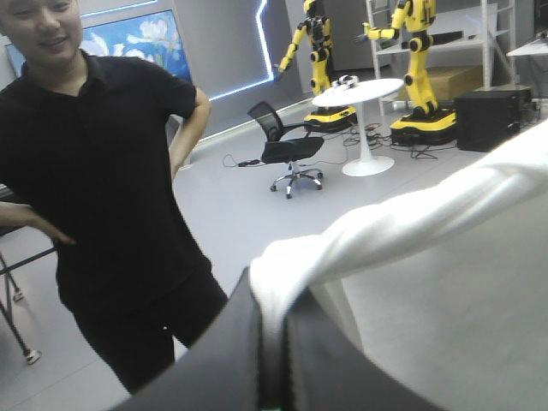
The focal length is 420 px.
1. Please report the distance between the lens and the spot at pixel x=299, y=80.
The camera is 206.2in from the spot at pixel x=299, y=80.
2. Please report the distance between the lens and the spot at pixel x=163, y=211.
The camera is 43.6in from the spot at pixel x=163, y=211.
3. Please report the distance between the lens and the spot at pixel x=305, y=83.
The camera is 206.8in from the spot at pixel x=305, y=83.
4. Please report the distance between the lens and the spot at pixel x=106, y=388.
The camera is 86.1in from the spot at pixel x=106, y=388.
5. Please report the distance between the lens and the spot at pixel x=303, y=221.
The camera is 122.5in from the spot at pixel x=303, y=221.
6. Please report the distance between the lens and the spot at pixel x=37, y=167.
The camera is 35.7in from the spot at pixel x=37, y=167.
